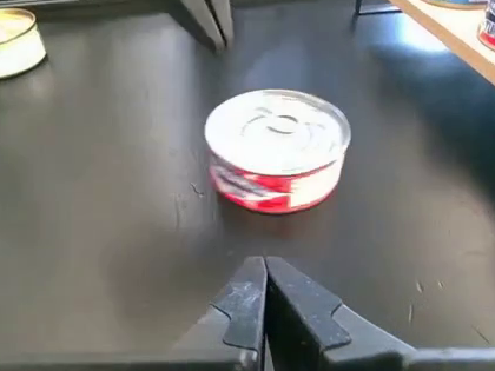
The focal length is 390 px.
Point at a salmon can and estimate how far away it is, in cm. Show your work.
Position in the image: (276, 130)
Endpoints: (211, 151), (344, 151)
Span in the image = 344 - 211 = 133 px
Actual span ≈ 7.4 cm
Depth = focal length * actual span / span in the image = 390 * 7.4 / 133 = 21.7 cm
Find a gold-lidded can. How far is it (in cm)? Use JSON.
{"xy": [11, 53], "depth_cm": 33.4}
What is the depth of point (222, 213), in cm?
22.5
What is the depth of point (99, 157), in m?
0.264
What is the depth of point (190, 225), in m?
0.219
